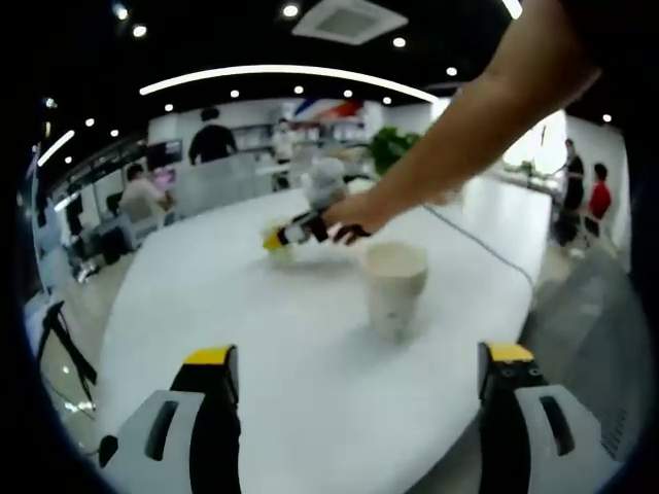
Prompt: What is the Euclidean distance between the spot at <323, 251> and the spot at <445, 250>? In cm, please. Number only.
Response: 27

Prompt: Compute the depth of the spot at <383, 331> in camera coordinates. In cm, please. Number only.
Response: 25

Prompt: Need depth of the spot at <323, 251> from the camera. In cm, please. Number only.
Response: 48

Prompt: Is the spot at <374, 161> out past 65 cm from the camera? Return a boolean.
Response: True

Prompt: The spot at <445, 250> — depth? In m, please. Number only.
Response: 0.46

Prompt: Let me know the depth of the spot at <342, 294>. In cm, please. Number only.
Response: 34

